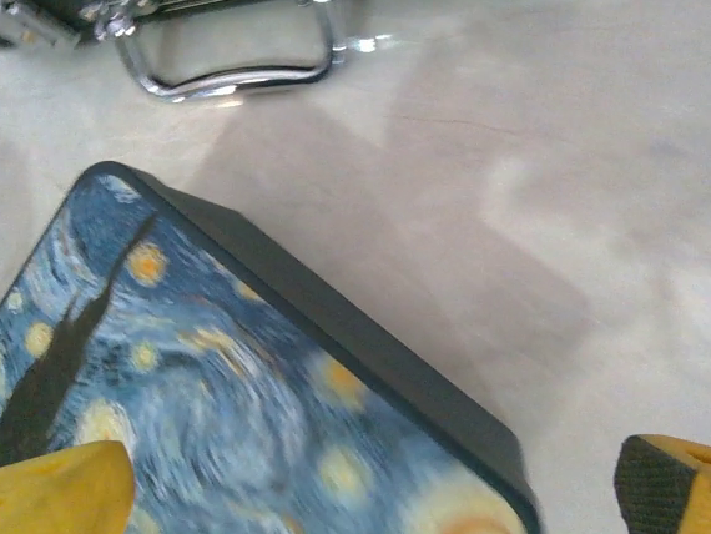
What's the spatial distance between pixel (397, 232) and pixel (262, 267) in cm? Approx. 7.2cm
Give me the depth of pixel (262, 267). [cm] Approx. 15.1cm
camera to pixel (397, 232) distance pls
[cm] Approx. 20.5cm
Measure how far pixel (343, 54) and pixel (146, 307) are from each other. [cm] Approx. 13.0cm
How far back from the lens is pixel (146, 307) in cm? Approx. 14.7cm
How far does the camera sit from pixel (343, 54) in cm? Approx. 20.6cm
